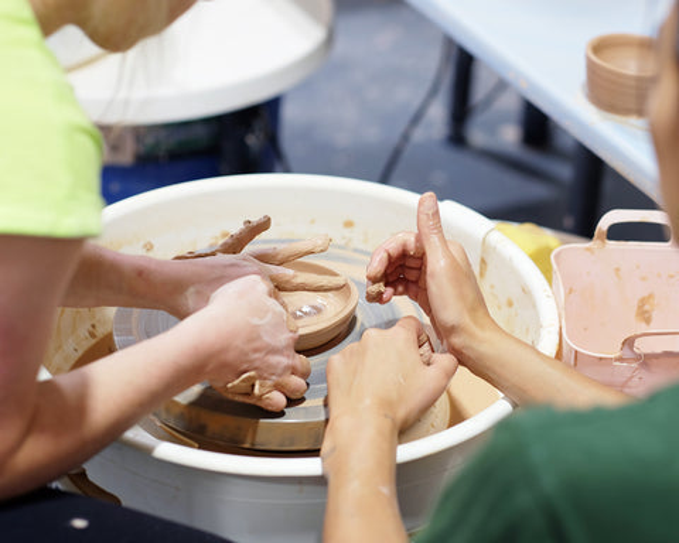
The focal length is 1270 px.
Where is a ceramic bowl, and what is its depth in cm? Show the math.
Position in the image: (621, 72)
Endpoints: (620, 34), (621, 113)
Apparent size = sqrt((621 - 620)^2 + (113 - 34)^2) = 79 px
True size ≈ 10.6 cm
Depth = focal length * true size / apparent size = 1270 * 10.6 / 79 = 170.4 cm
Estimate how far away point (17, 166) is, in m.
1.13
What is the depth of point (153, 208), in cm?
164.9
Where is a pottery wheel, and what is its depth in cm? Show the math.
Position in the image: (252, 419)
Endpoints: (159, 419), (419, 311)
Apparent size = sqrt((419 - 159)^2 + (419 - 311)^2) = 282 px
True size ≈ 31.3 cm
Depth = focal length * true size / apparent size = 1270 * 31.3 / 282 = 141.0 cm
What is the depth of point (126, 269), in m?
1.44
